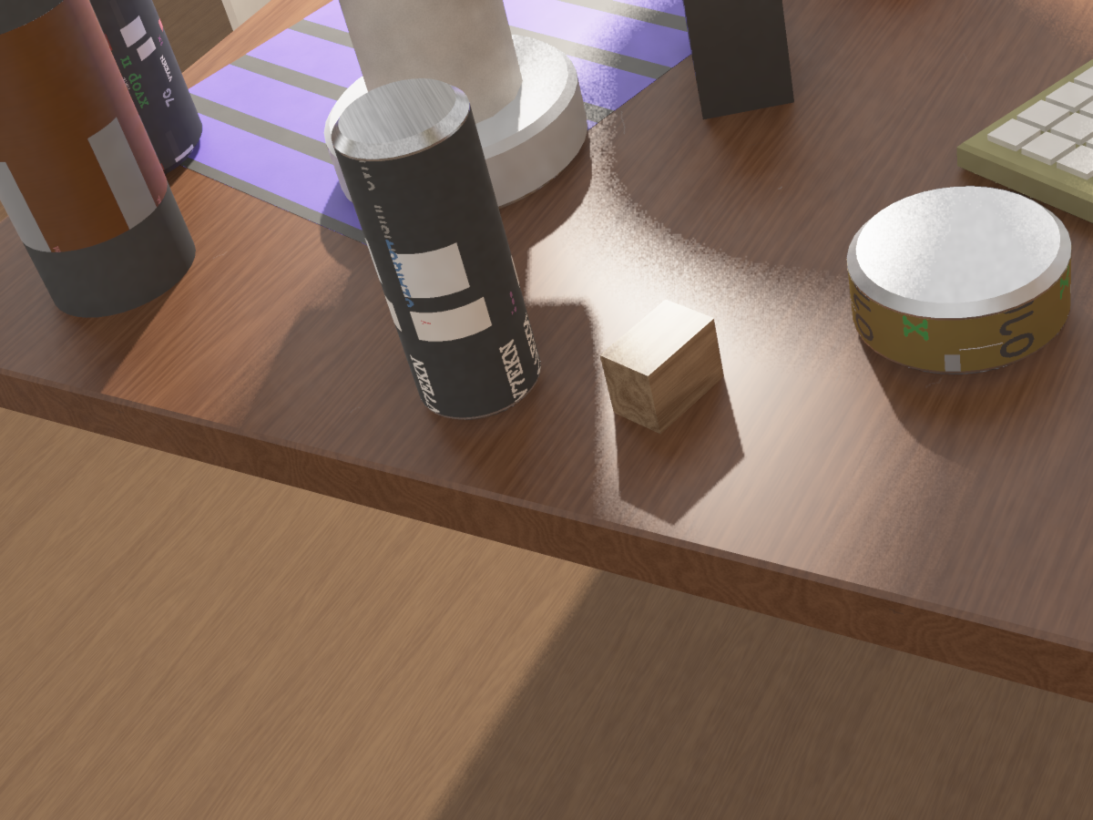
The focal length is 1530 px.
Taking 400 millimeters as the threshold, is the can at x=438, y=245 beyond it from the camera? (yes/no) yes
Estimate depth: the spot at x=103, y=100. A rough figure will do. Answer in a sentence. The spot at x=103, y=100 appears at a camera distance of 700 millimeters.
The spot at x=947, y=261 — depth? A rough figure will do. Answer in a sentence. The depth of the spot at x=947, y=261 is 589 millimeters.
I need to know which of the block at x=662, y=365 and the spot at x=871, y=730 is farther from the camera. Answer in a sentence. Seen from the camera, of the block at x=662, y=365 and the spot at x=871, y=730 the further one is the spot at x=871, y=730.
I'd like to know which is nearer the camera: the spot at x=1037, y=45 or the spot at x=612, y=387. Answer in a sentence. Weighing the spot at x=1037, y=45 against the spot at x=612, y=387 for camera distance, the nearer is the spot at x=612, y=387.
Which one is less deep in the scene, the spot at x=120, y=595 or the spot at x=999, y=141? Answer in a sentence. Of the spot at x=120, y=595 and the spot at x=999, y=141, the camera is closer to the spot at x=999, y=141.
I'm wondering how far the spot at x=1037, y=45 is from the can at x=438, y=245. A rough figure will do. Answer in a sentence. A string stretched from the can at x=438, y=245 to the spot at x=1037, y=45 would measure 362 millimeters.
